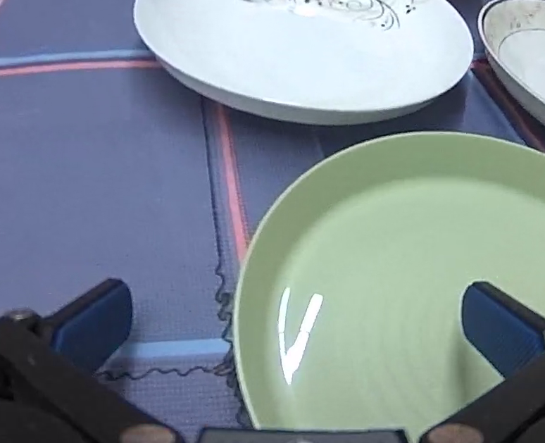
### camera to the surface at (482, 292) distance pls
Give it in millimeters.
129 millimeters

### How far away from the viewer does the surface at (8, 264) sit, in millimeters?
173 millimeters

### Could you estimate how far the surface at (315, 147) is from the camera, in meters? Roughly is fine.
0.23 meters

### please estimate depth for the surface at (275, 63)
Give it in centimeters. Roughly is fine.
27 centimeters

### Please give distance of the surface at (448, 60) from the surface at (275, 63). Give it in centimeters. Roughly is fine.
9 centimeters

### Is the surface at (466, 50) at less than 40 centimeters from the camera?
yes

